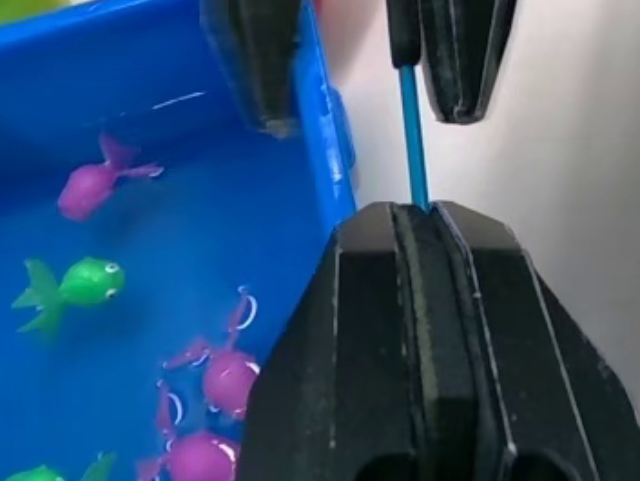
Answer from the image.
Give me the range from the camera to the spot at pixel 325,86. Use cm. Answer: 21.8
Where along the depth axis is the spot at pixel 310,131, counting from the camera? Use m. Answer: 0.207
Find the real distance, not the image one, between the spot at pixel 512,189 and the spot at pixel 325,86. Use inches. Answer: 4.0
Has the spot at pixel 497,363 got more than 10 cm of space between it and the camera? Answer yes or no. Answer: No.
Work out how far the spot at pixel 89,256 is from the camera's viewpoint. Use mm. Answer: 276
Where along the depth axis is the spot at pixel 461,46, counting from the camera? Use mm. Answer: 91
